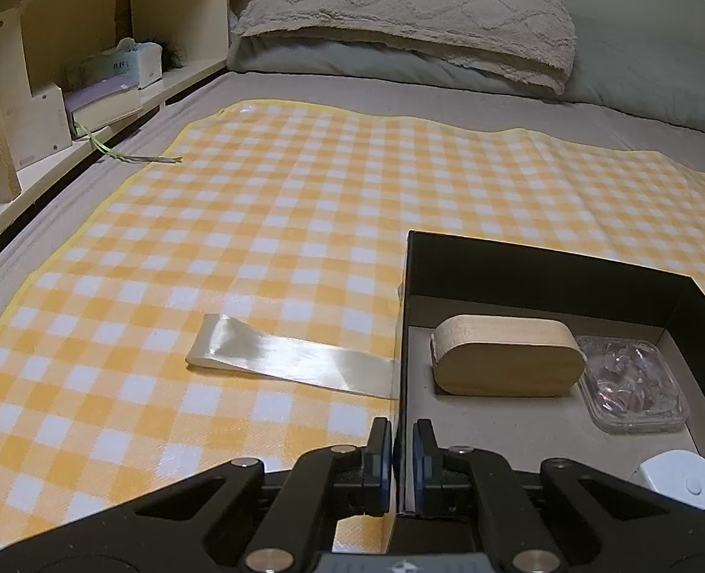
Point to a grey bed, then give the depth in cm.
(343, 94), 72.8 centimeters
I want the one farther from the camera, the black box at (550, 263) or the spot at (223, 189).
spot at (223, 189)
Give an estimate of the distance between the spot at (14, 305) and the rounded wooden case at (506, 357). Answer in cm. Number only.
32.3
